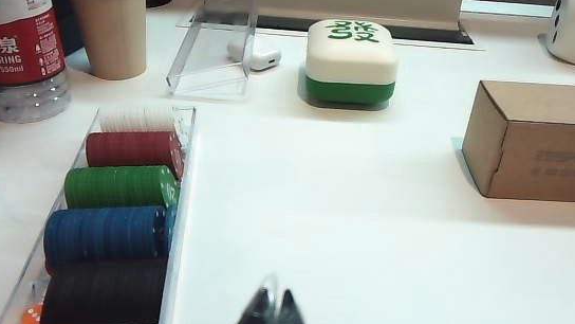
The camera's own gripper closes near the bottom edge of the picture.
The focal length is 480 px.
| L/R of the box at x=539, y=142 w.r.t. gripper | right |
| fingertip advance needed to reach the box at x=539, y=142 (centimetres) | 22 |
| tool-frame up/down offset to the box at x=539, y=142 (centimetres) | 10 down |
